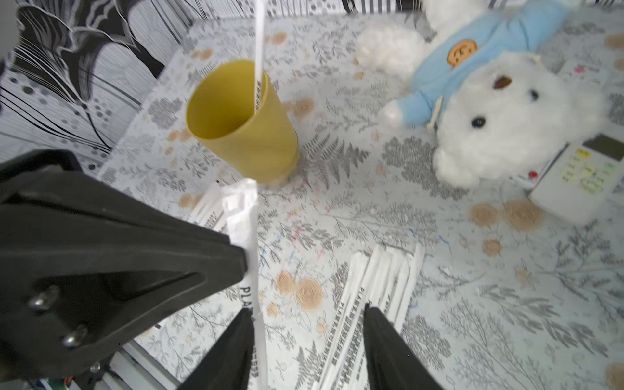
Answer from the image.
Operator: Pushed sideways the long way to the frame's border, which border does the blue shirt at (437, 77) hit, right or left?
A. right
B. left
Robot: B
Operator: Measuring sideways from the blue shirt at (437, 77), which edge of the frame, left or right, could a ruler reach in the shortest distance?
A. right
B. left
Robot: A
